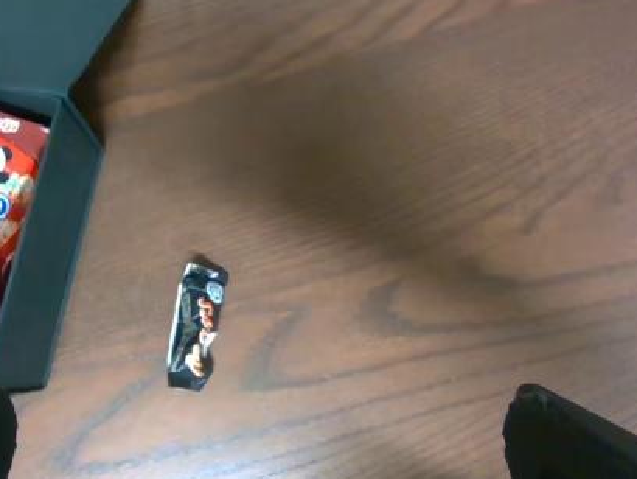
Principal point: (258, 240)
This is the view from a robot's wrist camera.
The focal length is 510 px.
Report the vector from the camera to the small dark candy wrapper as three numbers in m, with axes x right, y down, z forward.
Answer:
(-0.036, 0.027, 0.349)
